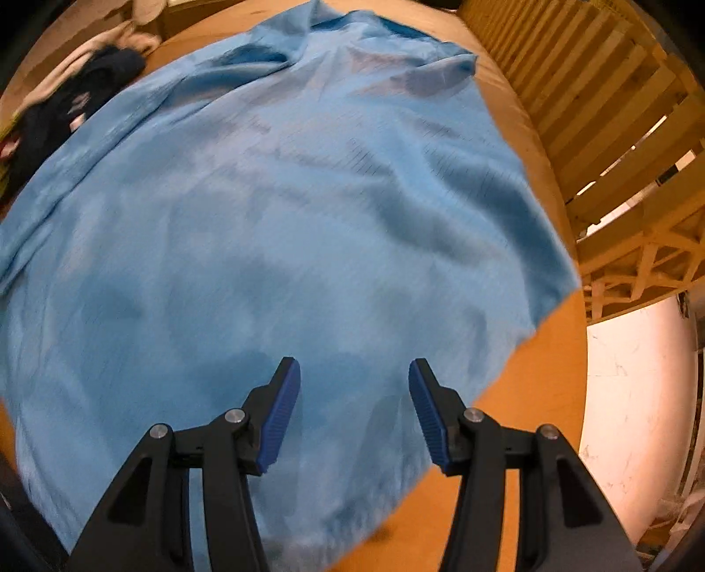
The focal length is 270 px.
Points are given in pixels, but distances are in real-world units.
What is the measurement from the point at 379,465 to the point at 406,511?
42 millimetres

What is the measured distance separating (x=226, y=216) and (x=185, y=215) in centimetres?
3.0

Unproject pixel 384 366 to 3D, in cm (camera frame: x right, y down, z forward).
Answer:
(1.6, 3.7, 13.4)

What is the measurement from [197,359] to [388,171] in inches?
6.39

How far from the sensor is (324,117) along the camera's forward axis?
7.20 inches

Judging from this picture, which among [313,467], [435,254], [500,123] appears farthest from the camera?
[500,123]

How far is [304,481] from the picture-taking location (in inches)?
4.34

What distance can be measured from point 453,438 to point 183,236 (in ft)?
0.559

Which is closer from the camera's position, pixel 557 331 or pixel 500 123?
pixel 557 331

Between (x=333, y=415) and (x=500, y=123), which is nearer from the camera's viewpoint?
(x=333, y=415)

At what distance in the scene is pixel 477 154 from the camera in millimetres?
188

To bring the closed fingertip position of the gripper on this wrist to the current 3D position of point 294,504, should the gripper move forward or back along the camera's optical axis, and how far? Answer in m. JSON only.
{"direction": "back", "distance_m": 0.024}

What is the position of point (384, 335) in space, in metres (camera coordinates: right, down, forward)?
(0.016, 0.022, 0.138)

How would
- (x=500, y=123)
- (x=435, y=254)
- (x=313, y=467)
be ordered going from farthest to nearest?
(x=500, y=123), (x=435, y=254), (x=313, y=467)

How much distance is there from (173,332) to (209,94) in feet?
0.686

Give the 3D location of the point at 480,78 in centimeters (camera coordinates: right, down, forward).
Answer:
(19.7, -33.4, 28.7)

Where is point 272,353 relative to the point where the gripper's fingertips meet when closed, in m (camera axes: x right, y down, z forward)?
(-0.041, -0.007, 0.000)

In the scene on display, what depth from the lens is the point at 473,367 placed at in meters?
0.143

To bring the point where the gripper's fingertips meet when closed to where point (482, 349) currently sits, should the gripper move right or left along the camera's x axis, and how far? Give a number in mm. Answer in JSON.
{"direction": "right", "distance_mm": 76}

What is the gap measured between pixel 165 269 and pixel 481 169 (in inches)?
8.97

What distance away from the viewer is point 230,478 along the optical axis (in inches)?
1.89

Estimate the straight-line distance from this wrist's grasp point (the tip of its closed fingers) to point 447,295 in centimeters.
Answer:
6.7

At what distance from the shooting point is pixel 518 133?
248 mm

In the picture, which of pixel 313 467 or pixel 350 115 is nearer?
pixel 313 467

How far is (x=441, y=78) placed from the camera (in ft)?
0.697

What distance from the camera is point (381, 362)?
0.134m

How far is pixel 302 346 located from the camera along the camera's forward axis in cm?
13.1
